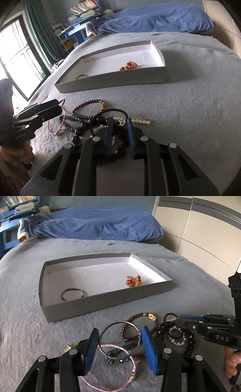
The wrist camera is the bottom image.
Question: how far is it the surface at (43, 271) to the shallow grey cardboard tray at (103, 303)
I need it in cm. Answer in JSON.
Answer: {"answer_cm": 17.1}

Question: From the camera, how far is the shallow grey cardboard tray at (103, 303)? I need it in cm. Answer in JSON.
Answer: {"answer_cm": 17.9}

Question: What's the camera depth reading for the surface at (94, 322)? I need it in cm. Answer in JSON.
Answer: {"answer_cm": 16.5}

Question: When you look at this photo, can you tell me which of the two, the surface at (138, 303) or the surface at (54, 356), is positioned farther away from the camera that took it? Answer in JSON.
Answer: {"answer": "surface at (138, 303)"}

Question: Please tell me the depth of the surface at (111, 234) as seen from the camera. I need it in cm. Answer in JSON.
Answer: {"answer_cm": 86.4}

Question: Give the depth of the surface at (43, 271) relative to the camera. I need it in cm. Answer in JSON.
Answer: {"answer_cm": 21.0}

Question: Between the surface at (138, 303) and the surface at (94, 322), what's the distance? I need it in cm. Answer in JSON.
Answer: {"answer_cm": 9.9}

